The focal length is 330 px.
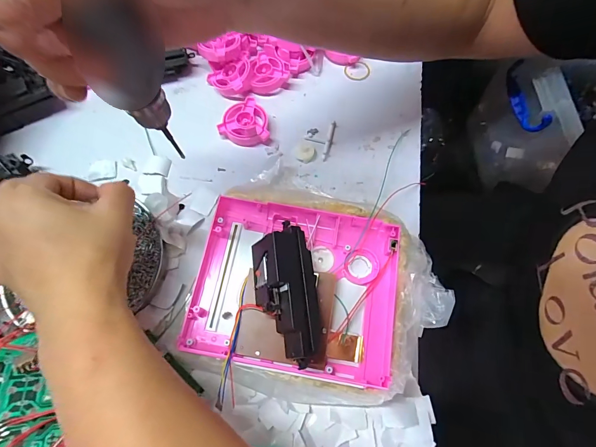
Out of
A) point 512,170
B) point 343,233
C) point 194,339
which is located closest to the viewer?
point 194,339

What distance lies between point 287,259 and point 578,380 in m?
0.192

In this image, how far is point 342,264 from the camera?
0.290 meters

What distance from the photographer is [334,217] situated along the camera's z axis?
0.296 metres

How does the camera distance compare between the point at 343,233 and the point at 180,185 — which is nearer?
the point at 343,233

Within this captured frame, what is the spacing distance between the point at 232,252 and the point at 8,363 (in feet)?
0.572

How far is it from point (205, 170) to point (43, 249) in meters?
0.187

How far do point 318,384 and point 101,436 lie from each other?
0.148 meters

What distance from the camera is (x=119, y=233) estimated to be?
21.8cm

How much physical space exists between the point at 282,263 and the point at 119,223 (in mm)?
115

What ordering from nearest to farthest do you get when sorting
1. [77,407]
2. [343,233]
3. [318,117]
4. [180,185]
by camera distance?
[77,407] < [343,233] < [180,185] < [318,117]

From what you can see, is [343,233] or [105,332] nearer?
[105,332]

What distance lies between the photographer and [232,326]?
269 mm

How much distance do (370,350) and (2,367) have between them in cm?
26.7

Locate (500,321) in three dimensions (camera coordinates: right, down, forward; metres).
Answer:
(0.197, 0.096, 0.323)

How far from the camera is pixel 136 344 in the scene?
0.577 feet

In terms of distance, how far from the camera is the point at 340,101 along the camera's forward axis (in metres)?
0.389

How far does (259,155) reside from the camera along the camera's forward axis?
361 mm

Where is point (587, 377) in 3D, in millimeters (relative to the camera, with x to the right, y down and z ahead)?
(166, 88, 189)

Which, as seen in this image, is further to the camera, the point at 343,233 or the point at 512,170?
the point at 512,170

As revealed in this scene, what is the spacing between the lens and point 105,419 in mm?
147

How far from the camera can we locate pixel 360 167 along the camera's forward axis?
1.171 ft

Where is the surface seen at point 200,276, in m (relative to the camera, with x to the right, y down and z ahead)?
(-0.083, 0.045, 0.280)
